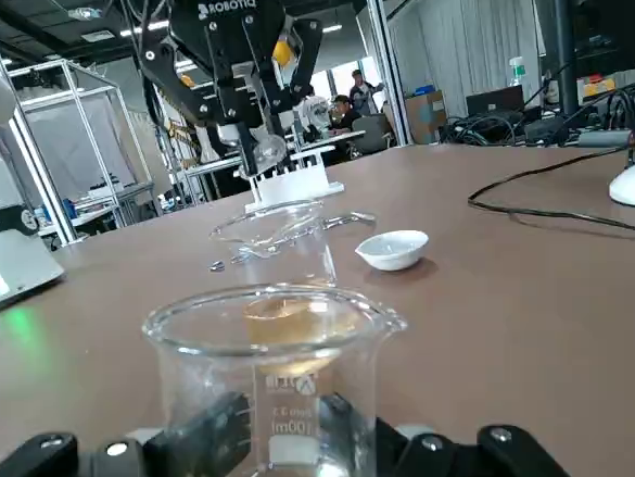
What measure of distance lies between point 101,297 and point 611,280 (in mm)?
595

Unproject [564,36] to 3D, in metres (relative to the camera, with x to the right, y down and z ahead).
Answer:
(0.593, -0.484, 1.014)

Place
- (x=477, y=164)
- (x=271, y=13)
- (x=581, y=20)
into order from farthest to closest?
(x=581, y=20) > (x=477, y=164) > (x=271, y=13)

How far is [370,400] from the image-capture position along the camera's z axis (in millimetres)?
138

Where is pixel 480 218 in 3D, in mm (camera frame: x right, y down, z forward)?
(190, -23, 491)

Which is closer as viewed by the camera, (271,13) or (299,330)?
(299,330)

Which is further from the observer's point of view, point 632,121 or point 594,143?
point 594,143

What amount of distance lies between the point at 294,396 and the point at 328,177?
1.07 metres

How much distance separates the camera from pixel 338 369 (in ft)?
0.42

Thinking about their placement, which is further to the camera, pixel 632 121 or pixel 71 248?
pixel 71 248

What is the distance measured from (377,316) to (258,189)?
2.579 ft

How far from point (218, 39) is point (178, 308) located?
23.2 centimetres

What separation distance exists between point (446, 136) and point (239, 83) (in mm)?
1058

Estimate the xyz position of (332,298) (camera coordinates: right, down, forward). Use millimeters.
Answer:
(6, 23, 165)

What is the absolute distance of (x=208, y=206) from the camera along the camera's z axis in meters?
1.28

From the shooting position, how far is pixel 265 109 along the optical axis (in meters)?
0.33

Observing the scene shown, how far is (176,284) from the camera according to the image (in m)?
0.55

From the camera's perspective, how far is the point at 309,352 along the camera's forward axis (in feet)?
0.42

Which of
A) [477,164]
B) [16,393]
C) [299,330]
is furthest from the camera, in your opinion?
[477,164]

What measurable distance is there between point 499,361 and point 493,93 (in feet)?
4.00

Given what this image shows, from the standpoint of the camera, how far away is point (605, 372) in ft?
0.68

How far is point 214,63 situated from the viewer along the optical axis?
12.20 inches

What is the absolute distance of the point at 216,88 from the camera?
32.0 cm
